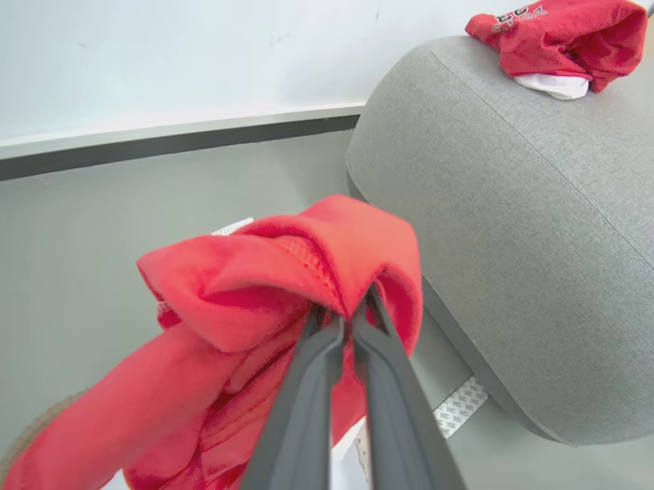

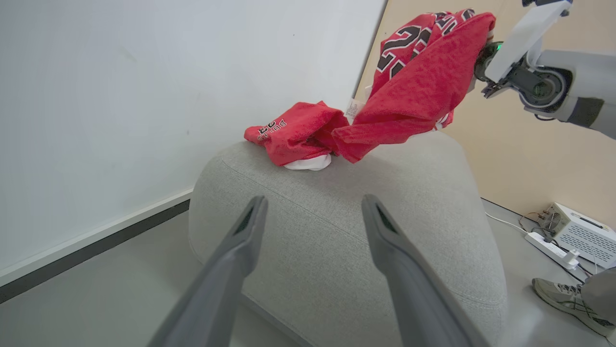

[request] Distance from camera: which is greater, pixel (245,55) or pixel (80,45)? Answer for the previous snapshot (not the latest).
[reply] pixel (245,55)
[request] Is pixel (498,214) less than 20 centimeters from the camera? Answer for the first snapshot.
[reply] no
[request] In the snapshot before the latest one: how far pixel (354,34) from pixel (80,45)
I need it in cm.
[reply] 44.1
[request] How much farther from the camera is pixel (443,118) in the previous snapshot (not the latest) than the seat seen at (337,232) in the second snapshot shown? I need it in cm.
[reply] 6.6
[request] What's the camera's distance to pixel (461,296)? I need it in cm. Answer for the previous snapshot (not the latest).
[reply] 43.4
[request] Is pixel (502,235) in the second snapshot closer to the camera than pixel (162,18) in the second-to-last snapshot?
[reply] no
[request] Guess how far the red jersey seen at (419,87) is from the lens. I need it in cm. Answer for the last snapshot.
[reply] 28.8
